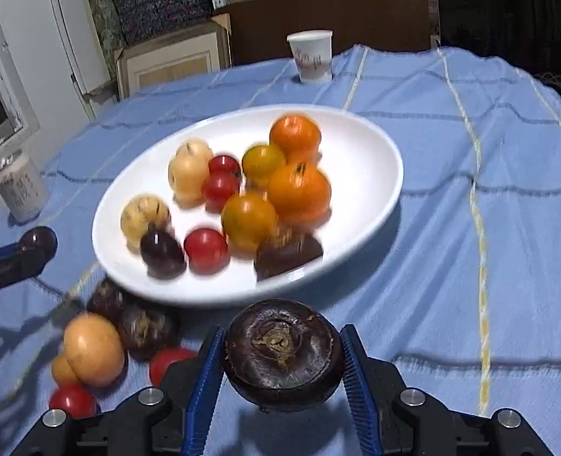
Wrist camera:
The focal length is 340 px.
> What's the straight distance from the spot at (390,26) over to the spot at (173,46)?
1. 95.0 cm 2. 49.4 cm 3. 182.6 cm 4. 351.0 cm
1
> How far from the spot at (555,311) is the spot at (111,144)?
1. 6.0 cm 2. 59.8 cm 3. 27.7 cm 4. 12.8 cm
2
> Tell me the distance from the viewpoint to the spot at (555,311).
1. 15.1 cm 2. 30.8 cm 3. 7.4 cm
1
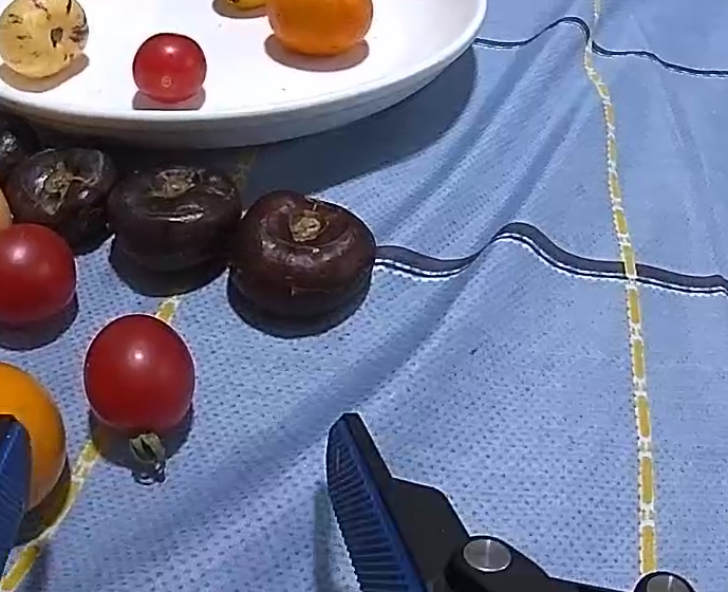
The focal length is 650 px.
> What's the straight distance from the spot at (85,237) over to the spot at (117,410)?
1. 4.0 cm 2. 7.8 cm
2
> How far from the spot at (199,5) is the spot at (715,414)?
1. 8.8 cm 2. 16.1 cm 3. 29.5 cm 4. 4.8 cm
3
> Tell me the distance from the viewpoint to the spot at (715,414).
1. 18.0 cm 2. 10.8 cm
1
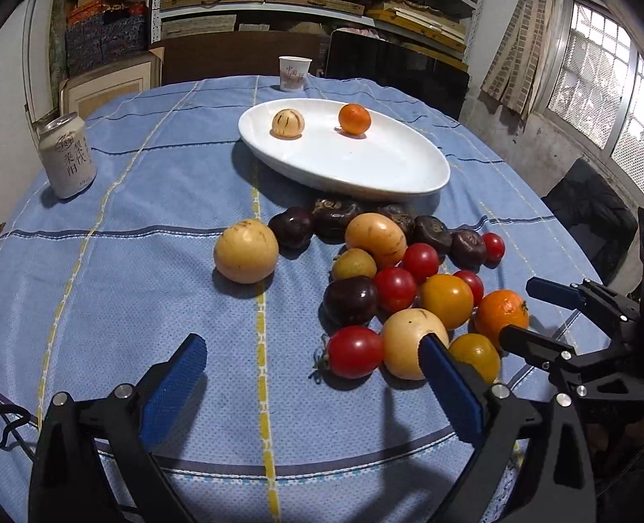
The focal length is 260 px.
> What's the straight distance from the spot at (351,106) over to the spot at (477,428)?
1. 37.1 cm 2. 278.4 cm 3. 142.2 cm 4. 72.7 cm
1
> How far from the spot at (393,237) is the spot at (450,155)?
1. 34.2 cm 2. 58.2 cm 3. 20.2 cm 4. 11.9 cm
1
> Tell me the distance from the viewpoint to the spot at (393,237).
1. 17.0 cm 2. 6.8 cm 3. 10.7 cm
1
